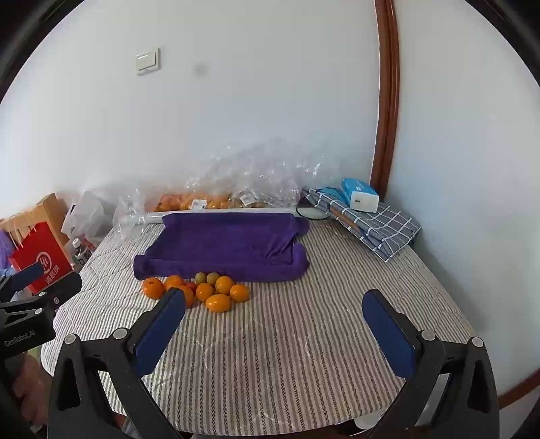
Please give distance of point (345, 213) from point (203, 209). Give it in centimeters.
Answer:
About 41.0 centimetres
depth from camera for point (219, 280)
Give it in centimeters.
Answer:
About 35.8 centimetres
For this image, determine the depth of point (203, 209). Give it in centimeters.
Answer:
About 60.7 centimetres
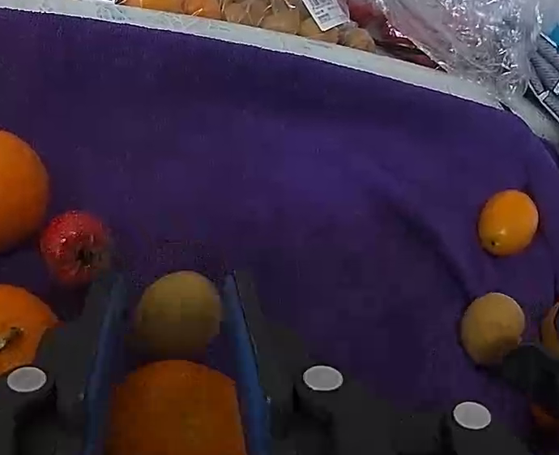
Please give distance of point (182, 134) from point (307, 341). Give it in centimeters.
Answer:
About 10.2 centimetres
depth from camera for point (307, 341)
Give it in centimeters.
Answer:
About 17.0 centimetres
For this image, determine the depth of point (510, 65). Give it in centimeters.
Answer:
About 31.2 centimetres
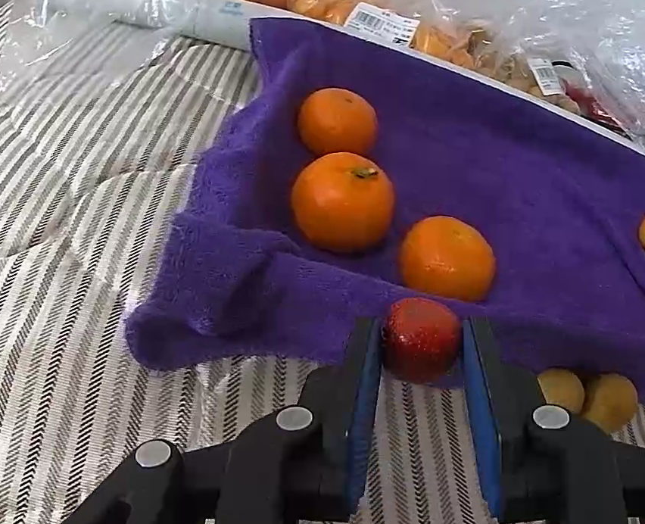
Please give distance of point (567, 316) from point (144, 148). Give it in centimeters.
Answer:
About 22.7 centimetres
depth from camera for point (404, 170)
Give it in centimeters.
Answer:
About 25.0 centimetres
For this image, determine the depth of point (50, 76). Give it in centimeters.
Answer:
About 23.3 centimetres
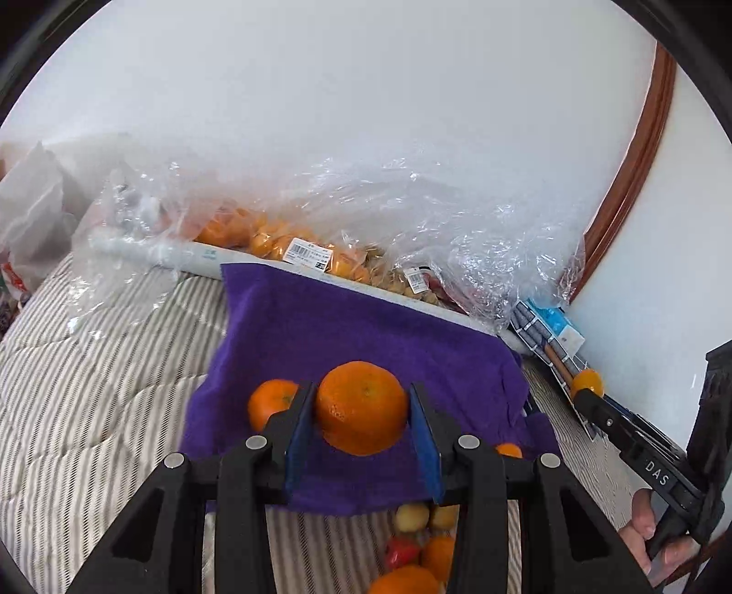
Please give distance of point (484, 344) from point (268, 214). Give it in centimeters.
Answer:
About 34.4 centimetres
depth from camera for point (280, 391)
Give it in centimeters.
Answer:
About 16.8 centimetres
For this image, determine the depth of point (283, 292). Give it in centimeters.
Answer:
About 26.9 centimetres
